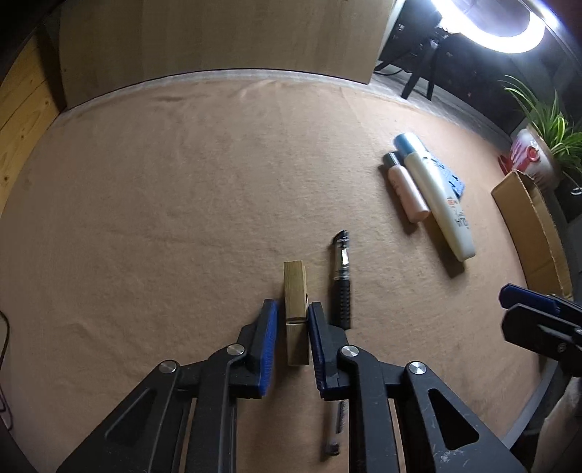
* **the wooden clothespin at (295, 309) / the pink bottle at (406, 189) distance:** 14.1 cm
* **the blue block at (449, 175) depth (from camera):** 22.1 cm
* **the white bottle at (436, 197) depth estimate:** 17.2 cm
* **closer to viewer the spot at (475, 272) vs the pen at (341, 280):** the pen at (341, 280)
